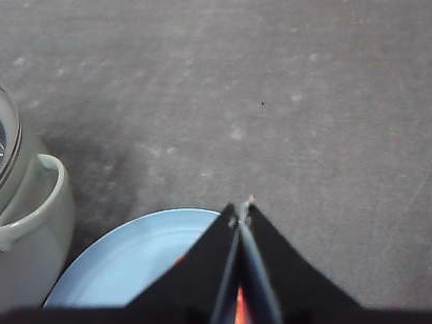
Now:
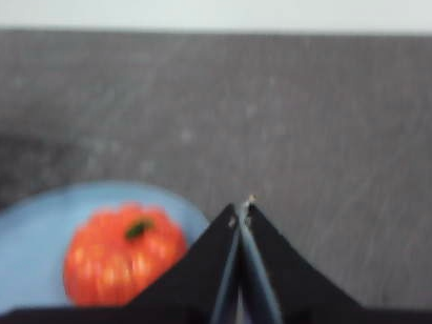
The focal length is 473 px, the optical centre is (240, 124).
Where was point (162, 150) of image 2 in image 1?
[217, 154]
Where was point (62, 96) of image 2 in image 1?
[107, 88]
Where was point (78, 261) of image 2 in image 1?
hidden
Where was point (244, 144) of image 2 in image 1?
[295, 142]
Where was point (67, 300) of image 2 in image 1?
out of view
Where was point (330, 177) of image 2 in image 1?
[384, 179]
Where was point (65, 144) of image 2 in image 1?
[123, 151]
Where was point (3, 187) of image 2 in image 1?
[78, 207]
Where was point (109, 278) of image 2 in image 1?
out of view
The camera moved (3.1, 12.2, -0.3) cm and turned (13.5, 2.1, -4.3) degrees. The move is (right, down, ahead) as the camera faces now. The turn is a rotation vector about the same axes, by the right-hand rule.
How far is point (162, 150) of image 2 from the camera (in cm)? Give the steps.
Same point in image 1: (217, 154)
Lens distortion: small
Corrected for the turn = (217, 154) rotated by (-13.5, -2.1, 4.3) degrees = (192, 267)
Shift in y = 267 - 150 = 117 px
Pixels from centre = 267 - 124 = 143 px
Depth = (focal length · move down - pixels from centre · move ahead) / shift = (473 · 12.2 - 143 · (-0.3)) / 117 = (5770.6 - (-42.9)) / 117 = 5813.5 / 117 = 49.7 cm
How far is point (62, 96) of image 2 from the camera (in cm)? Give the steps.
Same point in image 1: (107, 88)
Lens distortion: small
Corrected for the turn = (107, 88) rotated by (-13.5, -2.1, 4.3) degrees = (86, 189)
Shift in y = 189 - 96 = 93 px
Pixels from centre = 189 - 124 = 65 px
Depth = (focal length · move down - pixels from centre · move ahead) / shift = (473 · 12.2 - 65 · (-0.3)) / 93 = (5770.6 - (-19.5)) / 93 = 5790.1 / 93 = 62.3 cm
